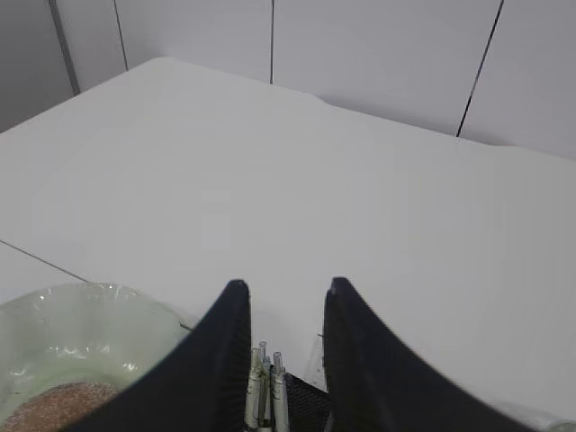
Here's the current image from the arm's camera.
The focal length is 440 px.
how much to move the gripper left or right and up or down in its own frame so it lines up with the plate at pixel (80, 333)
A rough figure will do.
left 20 centimetres, down 23 centimetres
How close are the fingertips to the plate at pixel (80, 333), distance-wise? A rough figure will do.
40 centimetres
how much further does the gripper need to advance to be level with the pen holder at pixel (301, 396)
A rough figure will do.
13 centimetres
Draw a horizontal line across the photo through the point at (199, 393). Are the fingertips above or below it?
above
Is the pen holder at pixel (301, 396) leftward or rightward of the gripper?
right
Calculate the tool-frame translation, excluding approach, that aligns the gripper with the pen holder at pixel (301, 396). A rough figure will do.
right 1 centimetre and down 19 centimetres
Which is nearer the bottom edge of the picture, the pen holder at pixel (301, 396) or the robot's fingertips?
the pen holder at pixel (301, 396)
